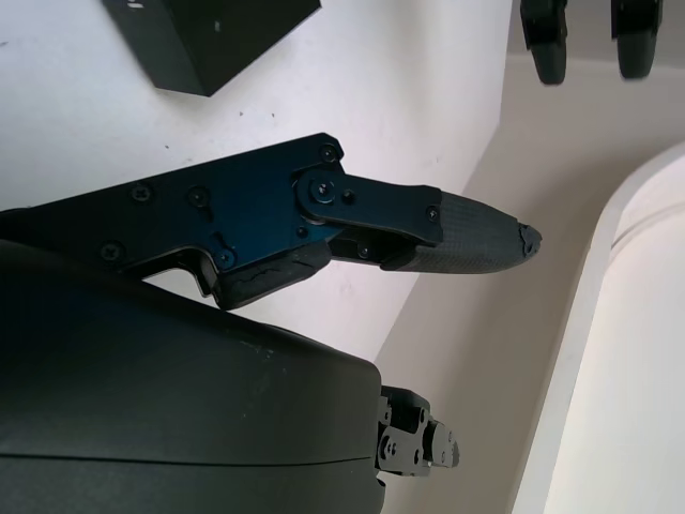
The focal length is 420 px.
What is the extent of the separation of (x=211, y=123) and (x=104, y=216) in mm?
197

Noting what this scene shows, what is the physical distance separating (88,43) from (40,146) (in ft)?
0.16

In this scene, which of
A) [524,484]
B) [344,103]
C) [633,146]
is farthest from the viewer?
[633,146]

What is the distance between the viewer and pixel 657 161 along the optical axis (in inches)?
29.30

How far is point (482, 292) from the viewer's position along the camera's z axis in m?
0.79

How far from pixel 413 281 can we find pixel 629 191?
413 millimetres

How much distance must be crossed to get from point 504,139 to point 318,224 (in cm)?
96.5

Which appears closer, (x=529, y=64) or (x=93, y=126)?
(x=93, y=126)

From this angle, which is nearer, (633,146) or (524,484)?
(524,484)

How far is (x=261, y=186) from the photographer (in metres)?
0.09

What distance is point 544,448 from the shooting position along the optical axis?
0.56 m

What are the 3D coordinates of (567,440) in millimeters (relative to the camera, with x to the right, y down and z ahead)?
(357, 301, 689)

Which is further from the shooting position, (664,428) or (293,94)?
(664,428)

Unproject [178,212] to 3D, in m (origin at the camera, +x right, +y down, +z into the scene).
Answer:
(-0.032, -0.008, 0.078)

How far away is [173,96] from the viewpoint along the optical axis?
0.733 feet

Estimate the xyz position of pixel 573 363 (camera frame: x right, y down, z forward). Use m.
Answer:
(0.320, 0.152, 0.603)

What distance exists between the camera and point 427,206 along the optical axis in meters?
0.10

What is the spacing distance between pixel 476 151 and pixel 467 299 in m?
0.29

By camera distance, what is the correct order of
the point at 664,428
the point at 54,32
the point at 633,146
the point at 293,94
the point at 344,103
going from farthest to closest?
the point at 633,146 > the point at 664,428 > the point at 344,103 > the point at 293,94 > the point at 54,32

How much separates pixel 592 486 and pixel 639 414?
142mm

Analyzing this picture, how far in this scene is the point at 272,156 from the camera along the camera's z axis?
88mm

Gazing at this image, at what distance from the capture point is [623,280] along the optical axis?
0.79m

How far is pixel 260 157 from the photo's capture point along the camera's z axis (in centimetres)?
8.7
